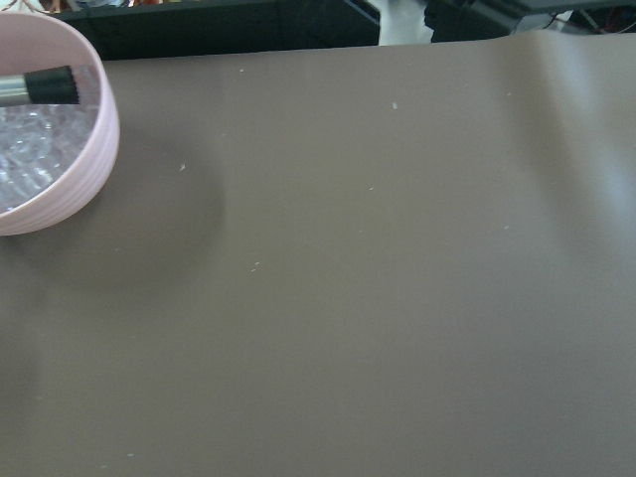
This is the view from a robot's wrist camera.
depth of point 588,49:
47.6 cm
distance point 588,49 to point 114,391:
55.8 cm
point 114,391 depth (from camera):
37.5 cm
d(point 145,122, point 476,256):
34.1 cm
